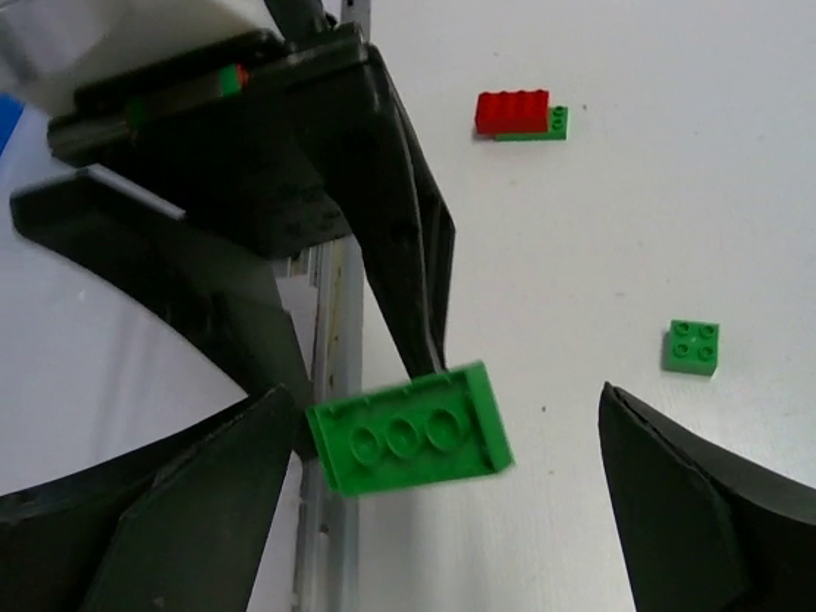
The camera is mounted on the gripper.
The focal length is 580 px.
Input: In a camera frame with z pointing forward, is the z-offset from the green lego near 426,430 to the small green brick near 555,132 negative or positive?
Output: positive
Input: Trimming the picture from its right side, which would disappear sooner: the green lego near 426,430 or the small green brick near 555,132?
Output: the small green brick
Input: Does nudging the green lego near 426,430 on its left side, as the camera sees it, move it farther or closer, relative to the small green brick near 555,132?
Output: closer
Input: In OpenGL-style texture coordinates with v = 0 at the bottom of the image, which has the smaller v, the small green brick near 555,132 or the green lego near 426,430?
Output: the green lego
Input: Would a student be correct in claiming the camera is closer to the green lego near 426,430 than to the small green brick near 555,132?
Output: yes
